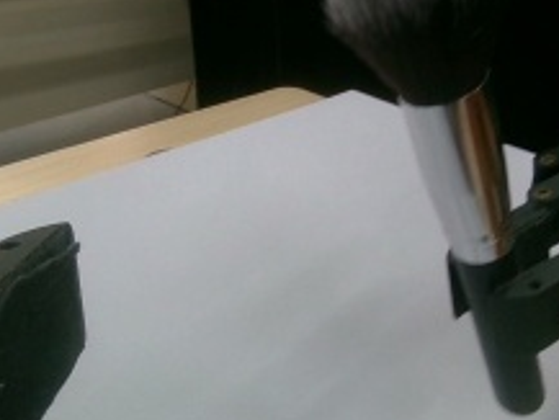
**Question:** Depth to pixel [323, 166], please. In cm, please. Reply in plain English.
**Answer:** Depth: 48.7 cm.

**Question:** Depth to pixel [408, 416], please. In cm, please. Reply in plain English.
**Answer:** Depth: 26.7 cm.

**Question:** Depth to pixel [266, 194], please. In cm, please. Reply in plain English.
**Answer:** Depth: 44.1 cm.

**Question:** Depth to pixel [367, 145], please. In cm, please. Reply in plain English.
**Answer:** Depth: 53.1 cm.

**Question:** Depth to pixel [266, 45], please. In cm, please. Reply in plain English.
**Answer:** Depth: 149.6 cm.

